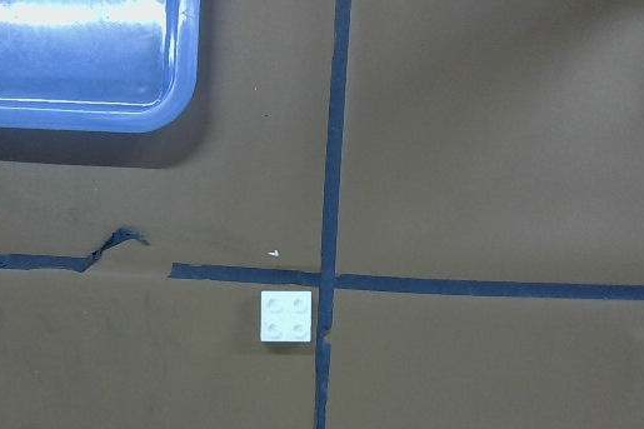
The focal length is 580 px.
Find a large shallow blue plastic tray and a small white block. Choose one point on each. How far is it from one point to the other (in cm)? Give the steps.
Large shallow blue plastic tray: pixel (94, 65), depth: about 38.4 cm
Small white block: pixel (285, 312), depth: about 36.5 cm
Difference across the image: about 20.5 cm
Depth difference = 38.4 - 36.5 = 1.9 cm
Distance = sqrt(difference across the image^2 + depth difference^2) = sqrt(20.5^2 + 1.9^2) = 20.6 cm
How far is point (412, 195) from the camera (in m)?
0.386
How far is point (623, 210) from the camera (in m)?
0.387
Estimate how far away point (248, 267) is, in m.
0.386
